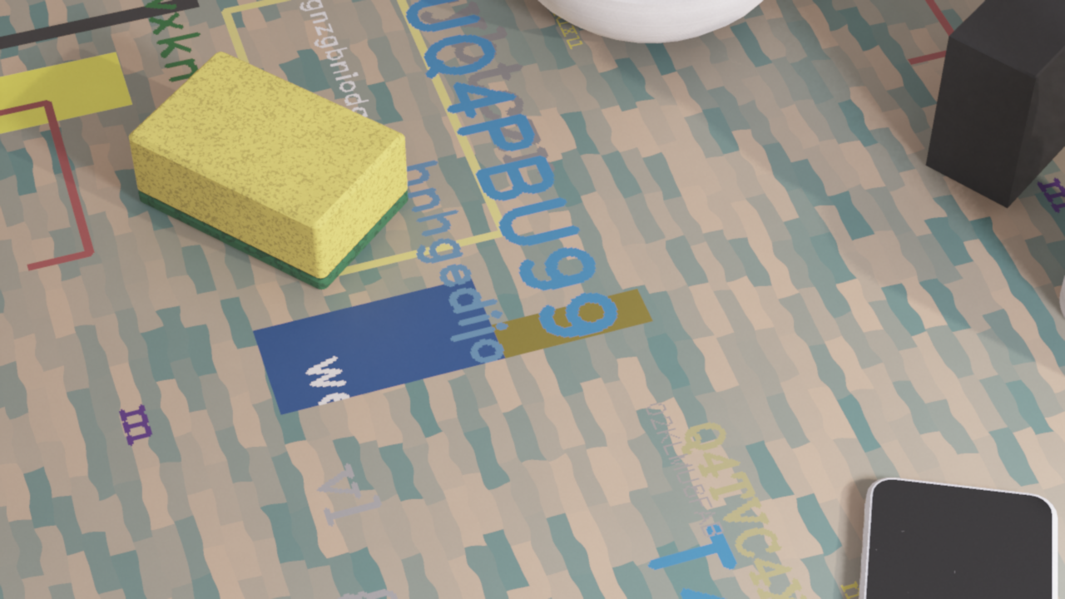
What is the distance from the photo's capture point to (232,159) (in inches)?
37.32

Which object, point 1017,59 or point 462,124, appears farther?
point 462,124

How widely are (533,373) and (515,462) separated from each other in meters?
0.04

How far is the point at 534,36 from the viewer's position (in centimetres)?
105.4

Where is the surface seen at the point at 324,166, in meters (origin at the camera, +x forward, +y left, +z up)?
(0.945, 0.083, 0.053)

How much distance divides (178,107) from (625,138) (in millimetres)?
189

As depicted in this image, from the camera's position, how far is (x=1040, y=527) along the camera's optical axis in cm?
86.7

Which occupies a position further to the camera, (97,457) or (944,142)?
(944,142)

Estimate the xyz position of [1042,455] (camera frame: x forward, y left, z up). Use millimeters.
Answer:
(899, -193, -59)

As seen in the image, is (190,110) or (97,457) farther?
(190,110)

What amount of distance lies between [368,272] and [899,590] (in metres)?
0.26

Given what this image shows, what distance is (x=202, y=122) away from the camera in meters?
0.96

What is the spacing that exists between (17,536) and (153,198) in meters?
0.17

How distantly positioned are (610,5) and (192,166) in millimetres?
188

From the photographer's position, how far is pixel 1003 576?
33.54 inches

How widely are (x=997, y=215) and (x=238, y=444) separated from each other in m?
0.33

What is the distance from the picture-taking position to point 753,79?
3.397ft

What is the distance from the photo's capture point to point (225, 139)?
3.134 feet

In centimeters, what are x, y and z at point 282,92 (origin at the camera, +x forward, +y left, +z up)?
(97.3, 10.3, 8.5)

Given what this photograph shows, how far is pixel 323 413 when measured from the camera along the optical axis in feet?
2.99

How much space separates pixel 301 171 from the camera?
37.14 inches
